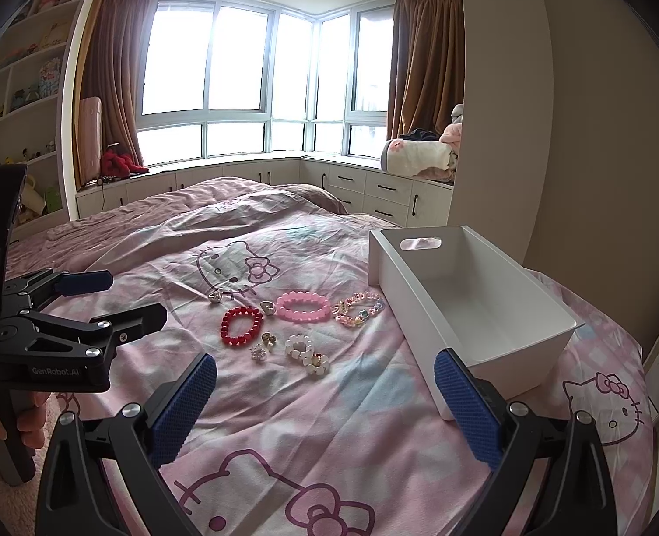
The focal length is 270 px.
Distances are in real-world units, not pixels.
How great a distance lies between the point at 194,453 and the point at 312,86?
3192mm

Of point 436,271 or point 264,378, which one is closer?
point 264,378

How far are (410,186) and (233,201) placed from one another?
1.15 metres

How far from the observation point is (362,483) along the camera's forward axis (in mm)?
166

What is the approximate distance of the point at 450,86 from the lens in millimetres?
1445

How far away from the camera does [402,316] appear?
0.34 m

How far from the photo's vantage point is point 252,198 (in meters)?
0.73

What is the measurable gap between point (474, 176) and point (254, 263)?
36.64 inches

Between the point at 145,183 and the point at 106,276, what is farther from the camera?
the point at 145,183

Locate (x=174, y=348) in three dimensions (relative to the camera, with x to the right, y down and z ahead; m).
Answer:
(-0.192, 0.099, 0.283)

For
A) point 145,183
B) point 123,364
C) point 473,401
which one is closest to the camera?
point 473,401

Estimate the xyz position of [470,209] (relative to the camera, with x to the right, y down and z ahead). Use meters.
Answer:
(0.586, -0.248, 0.992)

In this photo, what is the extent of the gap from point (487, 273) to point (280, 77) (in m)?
2.85

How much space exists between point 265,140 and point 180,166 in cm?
111.9

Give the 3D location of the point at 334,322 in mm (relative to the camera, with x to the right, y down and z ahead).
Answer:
(8, 75, 367)

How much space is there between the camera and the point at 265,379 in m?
0.27

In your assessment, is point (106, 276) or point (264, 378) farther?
point (264, 378)

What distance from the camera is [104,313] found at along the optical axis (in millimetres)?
302

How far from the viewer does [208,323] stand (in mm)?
337

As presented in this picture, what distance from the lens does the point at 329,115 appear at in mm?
2560

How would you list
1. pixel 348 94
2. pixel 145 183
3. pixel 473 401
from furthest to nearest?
pixel 348 94 > pixel 145 183 > pixel 473 401

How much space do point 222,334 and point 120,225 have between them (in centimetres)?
72.0

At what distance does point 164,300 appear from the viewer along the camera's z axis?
0.36 metres
